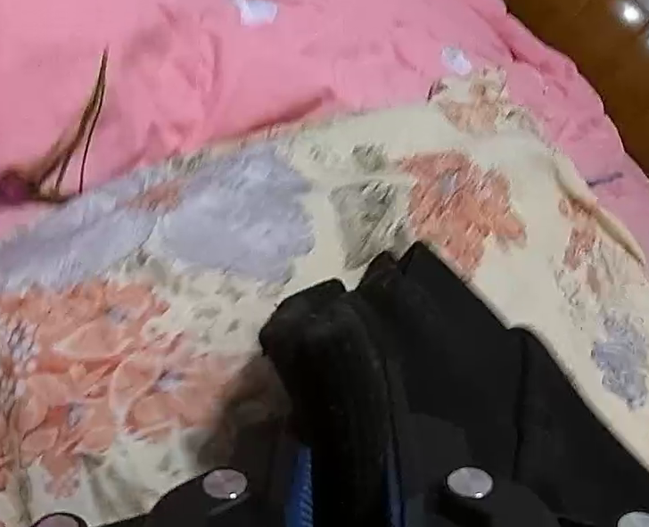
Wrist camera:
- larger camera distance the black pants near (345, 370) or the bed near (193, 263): bed
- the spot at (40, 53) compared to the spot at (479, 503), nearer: spot at (479, 503)
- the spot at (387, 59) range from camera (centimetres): 60.0
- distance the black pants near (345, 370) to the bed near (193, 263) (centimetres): 8.1
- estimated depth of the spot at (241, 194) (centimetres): 20.2
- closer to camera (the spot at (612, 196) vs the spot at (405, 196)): spot at (405, 196)
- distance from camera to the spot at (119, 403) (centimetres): 12.1
